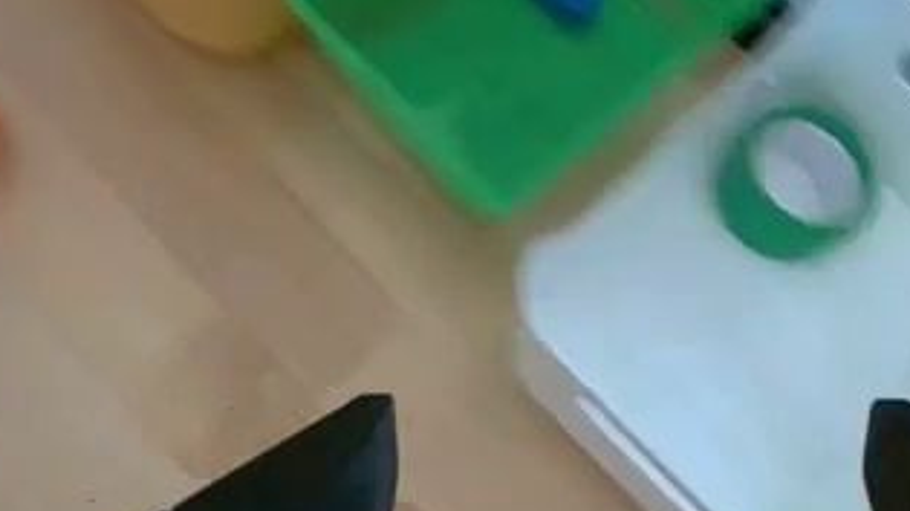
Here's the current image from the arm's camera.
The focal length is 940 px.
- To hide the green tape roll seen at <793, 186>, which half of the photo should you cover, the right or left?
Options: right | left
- right
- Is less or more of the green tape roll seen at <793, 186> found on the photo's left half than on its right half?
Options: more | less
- less
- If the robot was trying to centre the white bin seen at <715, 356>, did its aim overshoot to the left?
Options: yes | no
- yes
